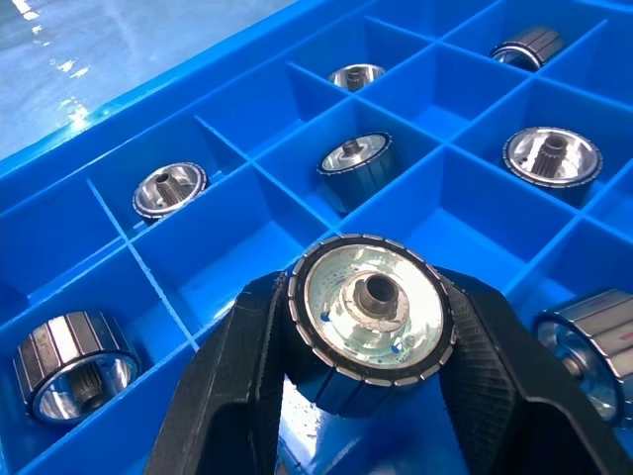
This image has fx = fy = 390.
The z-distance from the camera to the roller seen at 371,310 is 0.076 m.
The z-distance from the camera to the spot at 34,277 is 0.170 m.
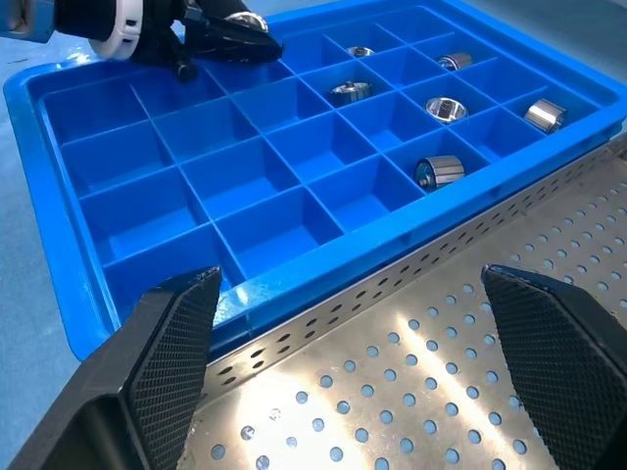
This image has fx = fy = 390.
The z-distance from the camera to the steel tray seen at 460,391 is 0.202 m.
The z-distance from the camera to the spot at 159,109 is 0.301 m.
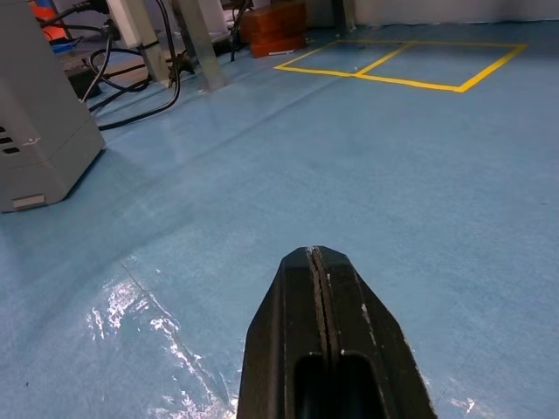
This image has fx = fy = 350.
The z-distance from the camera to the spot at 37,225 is 0.284 m.
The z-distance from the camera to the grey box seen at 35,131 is 0.286 m.
